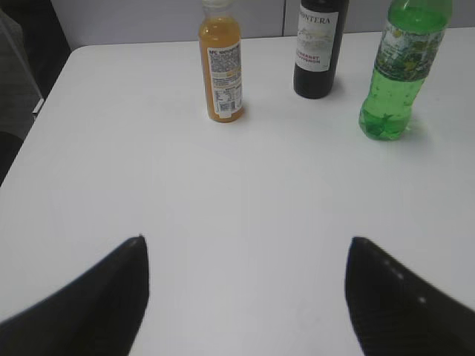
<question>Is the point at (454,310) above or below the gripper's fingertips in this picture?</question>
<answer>Below.</answer>
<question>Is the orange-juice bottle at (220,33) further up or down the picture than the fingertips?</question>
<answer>Up.</answer>
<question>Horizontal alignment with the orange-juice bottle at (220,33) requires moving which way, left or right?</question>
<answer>Left.</answer>
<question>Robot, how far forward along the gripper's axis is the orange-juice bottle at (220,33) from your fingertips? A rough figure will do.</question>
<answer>0.37 m.</answer>
